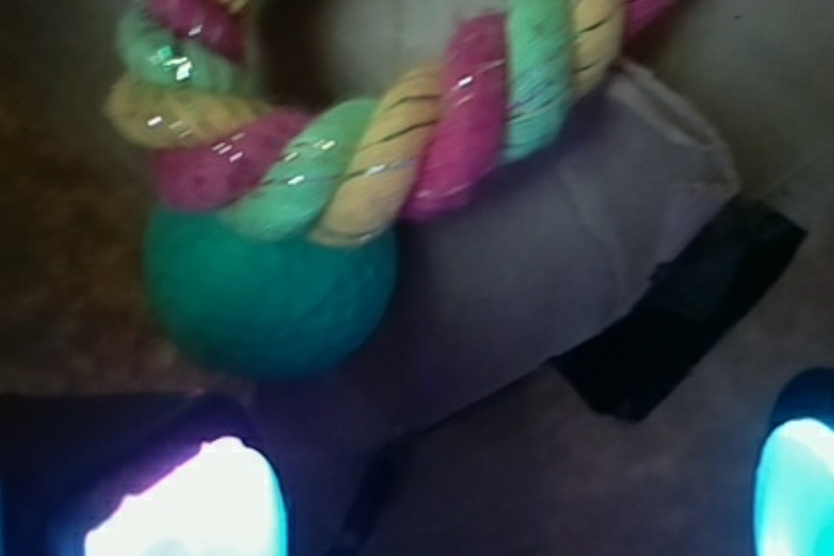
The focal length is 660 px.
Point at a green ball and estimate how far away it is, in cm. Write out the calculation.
Pixel: (251, 308)
Endpoints: (147, 287), (384, 310)
Size in the image = sqrt((384 - 147)^2 + (310 - 287)^2) = 238 px
True size ≈ 3.6 cm
Distance from the camera = focal length * true size / size in the image = 660 * 3.6 / 238 = 10.0 cm
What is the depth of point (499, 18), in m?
0.082
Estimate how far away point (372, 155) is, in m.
0.079
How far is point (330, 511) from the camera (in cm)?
12.6
